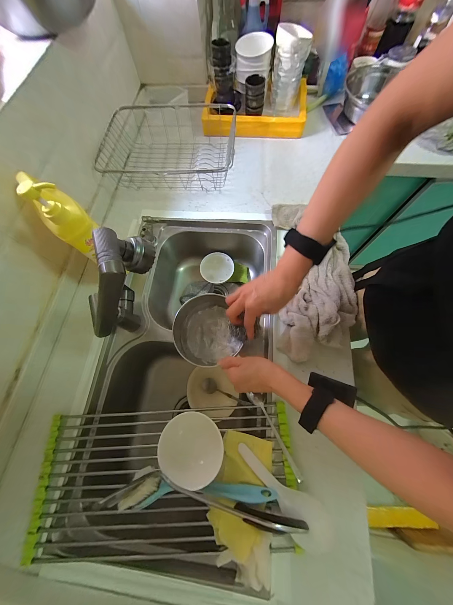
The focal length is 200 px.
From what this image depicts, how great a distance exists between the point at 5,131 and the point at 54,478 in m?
0.648

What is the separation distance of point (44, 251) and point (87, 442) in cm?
40.7

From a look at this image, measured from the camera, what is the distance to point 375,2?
677 millimetres

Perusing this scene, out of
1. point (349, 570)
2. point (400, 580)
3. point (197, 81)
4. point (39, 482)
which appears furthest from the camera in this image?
point (197, 81)

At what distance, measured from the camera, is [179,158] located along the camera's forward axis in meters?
0.676

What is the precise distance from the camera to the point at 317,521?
339 mm

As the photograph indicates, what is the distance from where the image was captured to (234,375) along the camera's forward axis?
34.8 cm

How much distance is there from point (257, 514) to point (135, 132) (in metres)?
1.075

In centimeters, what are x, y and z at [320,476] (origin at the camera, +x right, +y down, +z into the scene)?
(17.2, 31.8, 37.1)

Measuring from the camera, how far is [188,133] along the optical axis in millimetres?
677

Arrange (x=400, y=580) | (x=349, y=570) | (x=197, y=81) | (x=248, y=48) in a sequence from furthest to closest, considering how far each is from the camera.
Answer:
(x=197, y=81)
(x=248, y=48)
(x=400, y=580)
(x=349, y=570)

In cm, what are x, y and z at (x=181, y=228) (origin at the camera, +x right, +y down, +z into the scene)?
(-13.1, -21.8, 59.2)

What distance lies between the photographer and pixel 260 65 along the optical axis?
61.8 cm

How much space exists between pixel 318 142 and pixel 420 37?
0.497 meters

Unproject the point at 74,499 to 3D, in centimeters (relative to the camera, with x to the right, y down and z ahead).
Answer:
(-27.6, 35.7, 36.7)

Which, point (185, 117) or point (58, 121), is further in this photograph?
point (185, 117)

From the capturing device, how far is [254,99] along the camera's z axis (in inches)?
24.75

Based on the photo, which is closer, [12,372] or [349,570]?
[349,570]

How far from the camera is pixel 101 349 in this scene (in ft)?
1.570

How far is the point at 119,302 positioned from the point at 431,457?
20.42 inches

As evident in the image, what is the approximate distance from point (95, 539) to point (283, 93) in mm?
1133

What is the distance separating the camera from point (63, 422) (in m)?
0.409
